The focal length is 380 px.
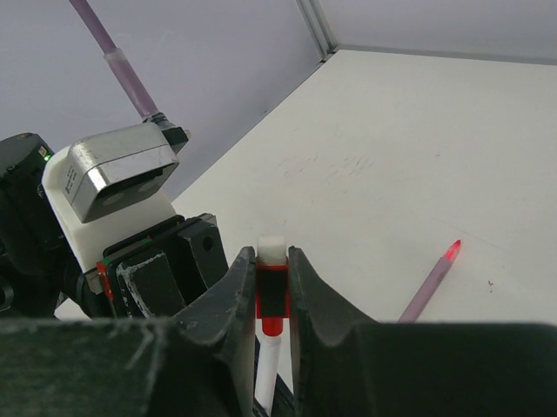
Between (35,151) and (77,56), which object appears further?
(77,56)

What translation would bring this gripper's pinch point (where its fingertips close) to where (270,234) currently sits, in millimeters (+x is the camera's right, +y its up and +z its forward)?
(-9, -15, 334)

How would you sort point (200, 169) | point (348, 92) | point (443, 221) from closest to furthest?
point (443, 221) → point (348, 92) → point (200, 169)

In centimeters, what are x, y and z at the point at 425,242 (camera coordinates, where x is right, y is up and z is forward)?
(14.6, -3.4, 37.3)

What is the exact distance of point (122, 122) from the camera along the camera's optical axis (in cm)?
64.9

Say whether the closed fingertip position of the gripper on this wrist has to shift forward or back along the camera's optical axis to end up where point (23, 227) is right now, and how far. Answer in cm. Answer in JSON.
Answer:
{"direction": "forward", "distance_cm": 5.6}

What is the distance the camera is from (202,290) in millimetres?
200

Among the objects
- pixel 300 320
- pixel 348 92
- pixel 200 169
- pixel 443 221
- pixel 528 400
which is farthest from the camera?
pixel 200 169

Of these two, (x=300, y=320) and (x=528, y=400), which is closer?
(x=528, y=400)

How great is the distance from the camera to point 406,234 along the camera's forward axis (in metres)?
0.39

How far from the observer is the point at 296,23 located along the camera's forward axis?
754 mm

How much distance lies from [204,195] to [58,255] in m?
0.40

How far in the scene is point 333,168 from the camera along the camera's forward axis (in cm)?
51.0

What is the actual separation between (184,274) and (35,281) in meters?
0.12

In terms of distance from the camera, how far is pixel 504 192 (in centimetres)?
36.9

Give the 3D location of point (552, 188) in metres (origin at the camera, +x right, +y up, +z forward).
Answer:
(0.256, 0.019, 0.348)

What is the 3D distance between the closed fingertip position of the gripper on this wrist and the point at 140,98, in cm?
10.9

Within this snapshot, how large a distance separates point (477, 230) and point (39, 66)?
62.3cm

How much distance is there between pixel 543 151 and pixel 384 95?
0.25m

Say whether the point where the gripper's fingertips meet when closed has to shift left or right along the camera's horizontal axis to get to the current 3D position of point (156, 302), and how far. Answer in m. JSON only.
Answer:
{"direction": "left", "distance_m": 0.056}

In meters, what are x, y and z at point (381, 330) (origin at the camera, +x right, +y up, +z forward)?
(0.009, -0.011, 0.034)

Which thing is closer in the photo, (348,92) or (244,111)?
(348,92)

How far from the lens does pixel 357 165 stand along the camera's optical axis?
0.49 m

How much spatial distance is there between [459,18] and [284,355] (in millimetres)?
497

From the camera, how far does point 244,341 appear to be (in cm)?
7.7

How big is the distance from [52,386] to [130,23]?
679 mm

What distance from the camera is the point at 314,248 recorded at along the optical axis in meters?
0.43
